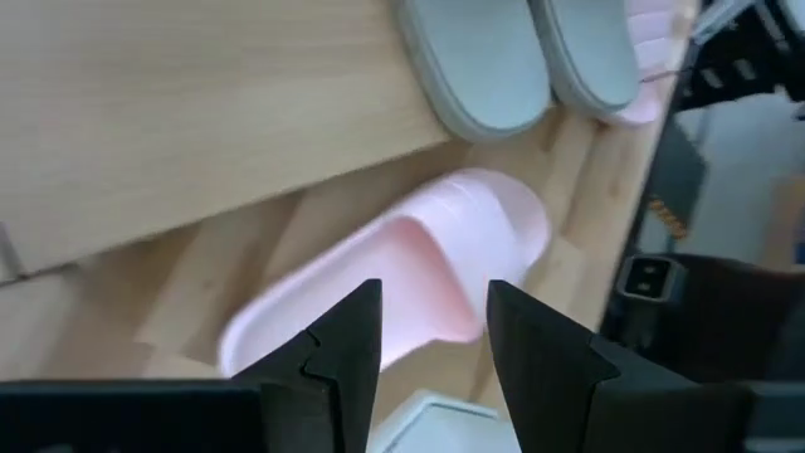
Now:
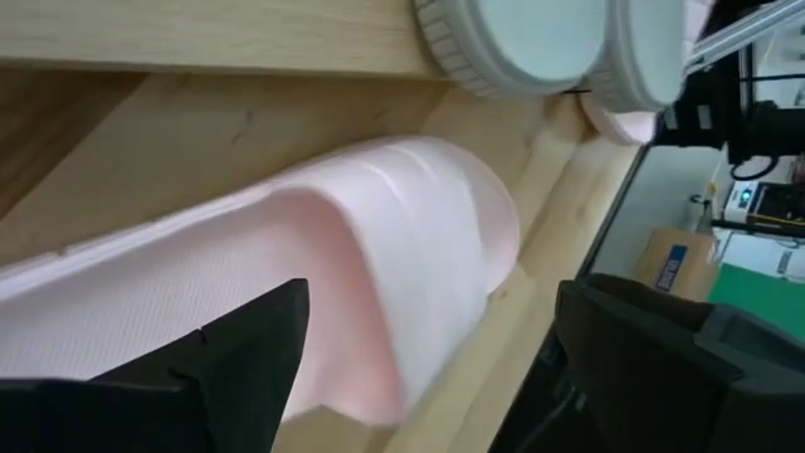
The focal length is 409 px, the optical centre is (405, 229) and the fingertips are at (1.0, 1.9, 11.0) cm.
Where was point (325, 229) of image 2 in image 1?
[415, 238]
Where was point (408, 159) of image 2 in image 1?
[453, 187]
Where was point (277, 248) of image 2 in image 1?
[392, 254]
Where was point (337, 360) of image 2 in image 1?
[438, 312]
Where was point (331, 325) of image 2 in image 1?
[430, 294]
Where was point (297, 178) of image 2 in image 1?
[395, 211]
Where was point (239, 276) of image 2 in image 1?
[376, 272]
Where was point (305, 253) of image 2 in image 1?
[407, 254]
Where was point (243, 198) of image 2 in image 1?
[369, 229]
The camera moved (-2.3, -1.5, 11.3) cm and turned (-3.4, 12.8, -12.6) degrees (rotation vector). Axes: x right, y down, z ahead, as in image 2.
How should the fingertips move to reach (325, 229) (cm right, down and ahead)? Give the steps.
In image 1: (415, 238)
Lens distortion: small, but there's too little parallax to triangulate reliably
Depth ≈ 14.5 cm
Right of the camera = (x - centre x) × depth / focal length = (325 - 405) × 14.5 / 409 = -2.8 cm
Down from the camera = (y - centre y) × depth / focal length = (229 - 229) × 14.5 / 409 = 0.0 cm
Offset = (right, down, depth) - fingertips = (-2.8, 0.0, 14.5) - (1.0, 1.9, 11.0) = (-3.8, -1.9, 3.5) cm
Between the fingers? no
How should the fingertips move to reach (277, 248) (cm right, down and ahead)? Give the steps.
In image 1: (392, 254)
Lens distortion: small
Corrected for the turn = (392, 254) rotated by (3.4, -12.8, 12.6) degrees = (296, 216)
Parallax in y = 216 - 248 = -32 px
Pixels from centre = 216 - 229 = -13 px
Depth = (focal length × move down - pixels from centre × move ahead) / parallax = (409 × (-1.5) - (-13) × 11.3) / (-32) = (-613.5 - (-146.9)) / (-32) = -466.6 / (-32) = 14.6 cm
Right of the camera = (x - centre x) × depth / focal length = (277 - 405) × 14.6 / 409 = -4.6 cm
Down from the camera = (y - centre y) × depth / focal length = (248 - 229) × 14.6 / 409 = 0.7 cm
Offset = (right, down, depth) - fingertips = (-4.6, 0.7, 14.6) - (1.0, 1.9, 11.0) = (-5.6, -1.2, 3.6) cm
Between the fingers? no
